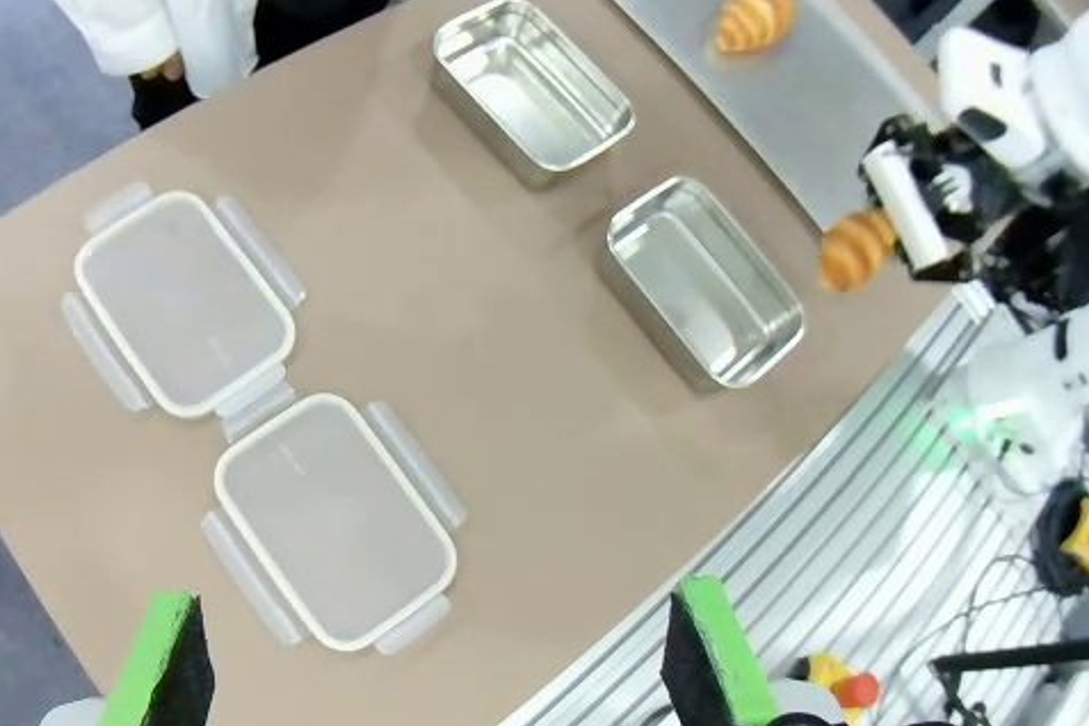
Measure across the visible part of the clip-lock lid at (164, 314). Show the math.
Actual size ≈ 13.0 cm
Opposite edges: (119, 348), (244, 256)
Apparent size = √((244 - 119)² + (348 - 256)²) = 155 px
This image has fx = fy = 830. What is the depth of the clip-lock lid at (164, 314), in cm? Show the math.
Distance = focal length × actual size / apparent size = 830 × 13.0 / 155 = 69.6 cm
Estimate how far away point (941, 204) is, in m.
0.42
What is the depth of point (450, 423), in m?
0.68
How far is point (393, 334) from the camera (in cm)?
69.1
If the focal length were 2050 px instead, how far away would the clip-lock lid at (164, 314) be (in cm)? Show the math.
Distance = focal length × actual size / apparent size = 2050 × 13.0 / 155 = 171.9 cm
